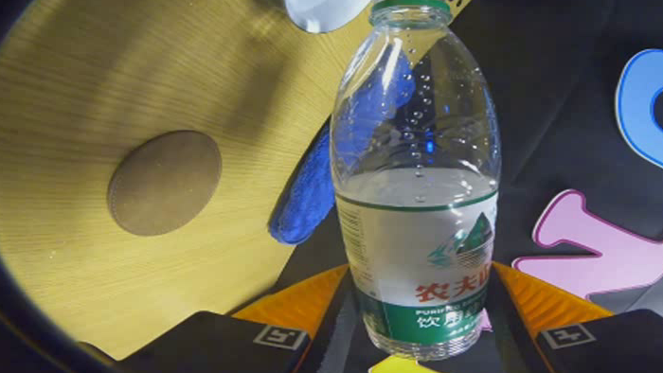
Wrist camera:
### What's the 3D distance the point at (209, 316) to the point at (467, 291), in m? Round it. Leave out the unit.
0.10

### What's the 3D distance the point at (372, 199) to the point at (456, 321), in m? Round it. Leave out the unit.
0.07

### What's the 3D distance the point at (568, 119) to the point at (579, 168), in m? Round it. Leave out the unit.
0.10

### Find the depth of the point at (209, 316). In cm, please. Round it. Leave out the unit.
9

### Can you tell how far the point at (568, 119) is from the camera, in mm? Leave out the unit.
343

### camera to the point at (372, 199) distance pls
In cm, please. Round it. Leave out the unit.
9

